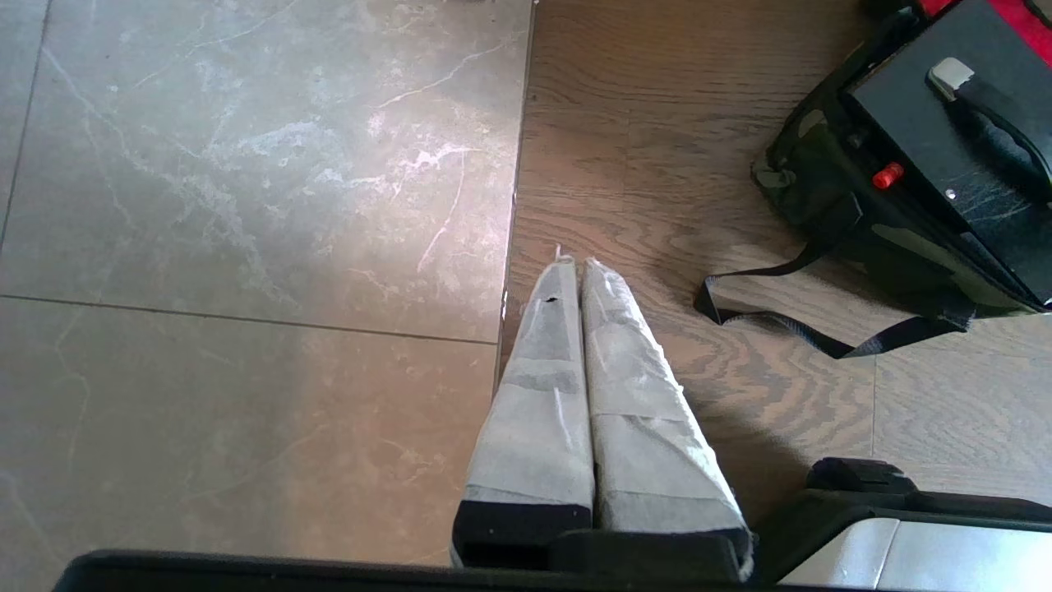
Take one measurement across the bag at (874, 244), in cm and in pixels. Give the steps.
Actual size ≈ 28.7 cm
Edge pixels: (832, 74), (900, 346)
Size in the image = √((900 − 832)² + (346 − 74)²) = 280 px
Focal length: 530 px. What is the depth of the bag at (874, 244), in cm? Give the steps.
Depth = focal length × actual size / size in the image = 530 × 28.7 / 280 = 54.3 cm
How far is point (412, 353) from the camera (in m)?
0.583
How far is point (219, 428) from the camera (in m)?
0.568
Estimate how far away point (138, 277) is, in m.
0.584
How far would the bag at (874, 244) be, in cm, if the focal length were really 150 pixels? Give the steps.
Depth = focal length × actual size / size in the image = 150 × 28.7 / 280 = 15.4 cm
